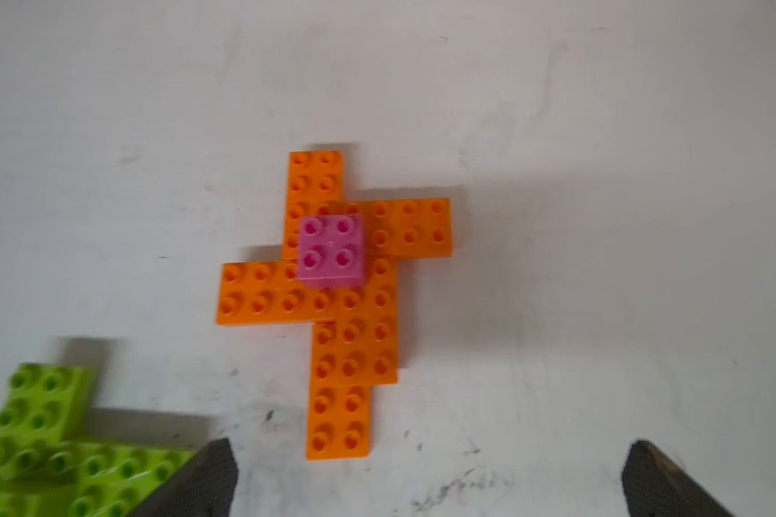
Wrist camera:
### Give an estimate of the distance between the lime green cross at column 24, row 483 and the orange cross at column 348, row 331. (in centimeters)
The lime green cross at column 24, row 483 and the orange cross at column 348, row 331 are 16.2 cm apart.

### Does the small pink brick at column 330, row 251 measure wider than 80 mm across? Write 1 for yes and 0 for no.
0

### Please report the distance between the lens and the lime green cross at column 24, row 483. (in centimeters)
The camera sees the lime green cross at column 24, row 483 at a depth of 17.9 cm.

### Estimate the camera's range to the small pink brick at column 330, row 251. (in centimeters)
From the viewpoint of this photo, the small pink brick at column 330, row 251 is 19.6 cm away.

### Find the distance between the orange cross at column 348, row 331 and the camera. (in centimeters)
The orange cross at column 348, row 331 has a depth from the camera of 20.3 cm.

